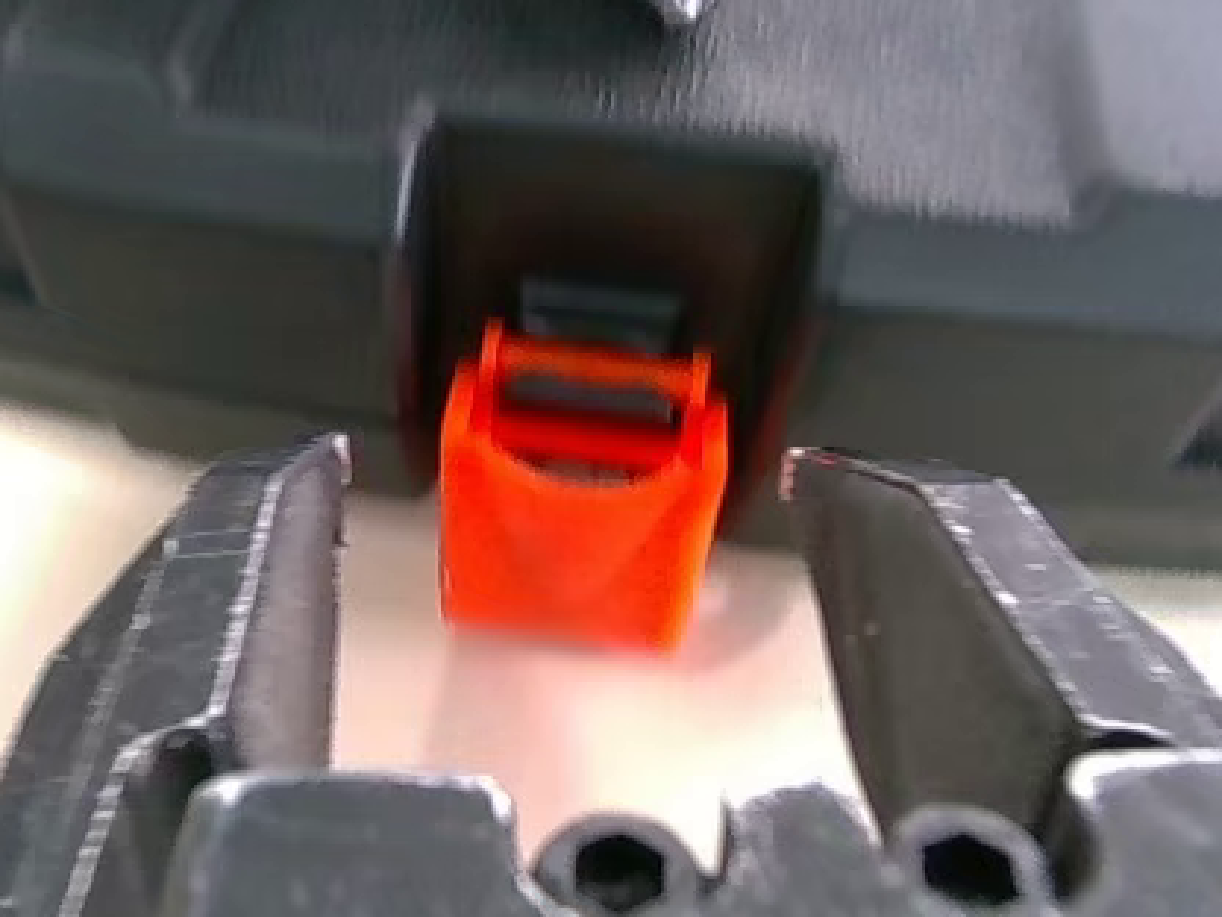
**Question:** Would you mind estimating how wide the orange latch is? In centimeters, please.
**Answer:** Looks like 2.8 centimetres.

**Question:** Roughly how far is the orange latch from the black tool case in the actual scene? In centimeters, please.
**Answer:** 4.9 centimetres

**Question:** Give me the depth of the orange latch. In centimeters, please.
**Answer:** Somewhere near 12.0 centimetres.

**Question:** distance camera the black tool case
In centimeters, please.
**Answer:** 10.3 centimetres, roughly.

